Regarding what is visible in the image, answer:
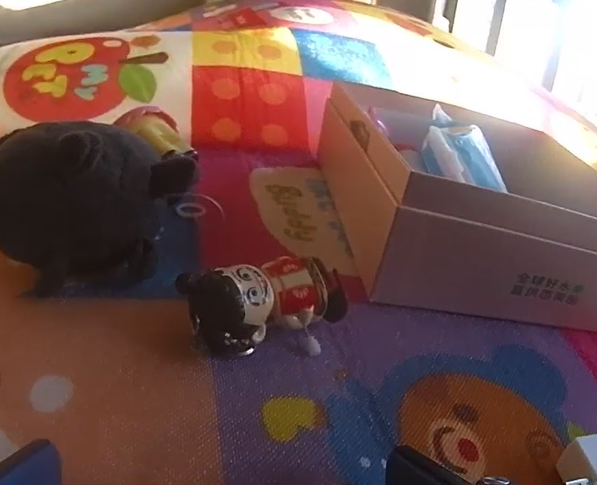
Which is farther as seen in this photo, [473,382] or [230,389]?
[473,382]

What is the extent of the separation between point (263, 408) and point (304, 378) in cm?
2.4

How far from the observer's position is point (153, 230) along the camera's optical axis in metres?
0.23

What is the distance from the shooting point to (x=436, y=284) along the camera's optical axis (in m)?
0.24

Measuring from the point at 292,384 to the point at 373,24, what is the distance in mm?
523

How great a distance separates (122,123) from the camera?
27.8 centimetres

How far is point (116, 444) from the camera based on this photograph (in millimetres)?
149

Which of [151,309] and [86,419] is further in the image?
[151,309]

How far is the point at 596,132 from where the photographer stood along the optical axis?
0.62 metres

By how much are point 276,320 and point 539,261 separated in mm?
140

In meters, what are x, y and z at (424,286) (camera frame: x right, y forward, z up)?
(0.062, 0.244, -0.020)

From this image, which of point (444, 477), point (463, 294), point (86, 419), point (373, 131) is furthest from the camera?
point (373, 131)

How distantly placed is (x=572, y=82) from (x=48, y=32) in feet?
9.45

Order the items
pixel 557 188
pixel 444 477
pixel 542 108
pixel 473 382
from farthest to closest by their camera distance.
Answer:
pixel 542 108 → pixel 557 188 → pixel 473 382 → pixel 444 477

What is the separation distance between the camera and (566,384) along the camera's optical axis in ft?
0.74

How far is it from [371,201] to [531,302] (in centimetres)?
10.2

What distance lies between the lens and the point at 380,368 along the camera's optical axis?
0.21 m

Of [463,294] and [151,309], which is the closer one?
[151,309]

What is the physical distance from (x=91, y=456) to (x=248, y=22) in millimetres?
531

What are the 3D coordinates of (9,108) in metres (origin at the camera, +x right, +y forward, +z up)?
(-0.235, 0.371, 0.122)

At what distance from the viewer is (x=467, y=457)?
17.4cm

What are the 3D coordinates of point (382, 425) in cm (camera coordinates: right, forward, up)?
(3.3, 18.1, -6.7)

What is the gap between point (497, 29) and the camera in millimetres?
3241
